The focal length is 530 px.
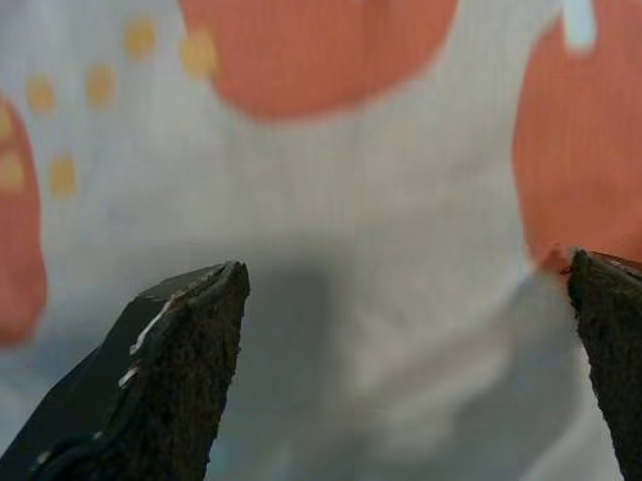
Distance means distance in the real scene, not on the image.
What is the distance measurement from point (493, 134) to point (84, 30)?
99 millimetres

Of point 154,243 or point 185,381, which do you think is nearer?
point 185,381

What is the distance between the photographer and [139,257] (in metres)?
0.124

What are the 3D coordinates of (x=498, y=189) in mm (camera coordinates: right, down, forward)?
(36, -10, 103)

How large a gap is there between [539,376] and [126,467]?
0.081m

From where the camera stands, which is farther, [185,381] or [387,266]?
[387,266]

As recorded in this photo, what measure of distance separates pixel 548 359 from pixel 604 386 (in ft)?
0.058

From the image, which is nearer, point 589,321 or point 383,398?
point 589,321

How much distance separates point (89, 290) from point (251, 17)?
0.074 meters

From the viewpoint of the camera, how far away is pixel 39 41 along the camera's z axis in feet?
0.438

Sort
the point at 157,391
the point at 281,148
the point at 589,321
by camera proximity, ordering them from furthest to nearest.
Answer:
1. the point at 281,148
2. the point at 589,321
3. the point at 157,391

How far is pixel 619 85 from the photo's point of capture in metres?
0.096

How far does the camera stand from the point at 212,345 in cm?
9.1

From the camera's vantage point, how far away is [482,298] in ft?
0.349

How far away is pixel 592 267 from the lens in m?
0.091

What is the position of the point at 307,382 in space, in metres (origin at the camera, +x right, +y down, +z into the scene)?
(-0.003, 0.033, 0.122)

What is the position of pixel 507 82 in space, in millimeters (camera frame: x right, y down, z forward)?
(37, -31, 101)

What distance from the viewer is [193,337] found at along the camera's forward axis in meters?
0.082

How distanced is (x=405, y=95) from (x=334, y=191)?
0.025 meters

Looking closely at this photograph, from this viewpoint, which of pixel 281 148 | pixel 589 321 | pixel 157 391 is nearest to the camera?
pixel 157 391

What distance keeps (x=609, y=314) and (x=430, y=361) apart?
38 mm

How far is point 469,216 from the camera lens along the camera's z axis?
0.105 m

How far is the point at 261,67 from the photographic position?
114 mm
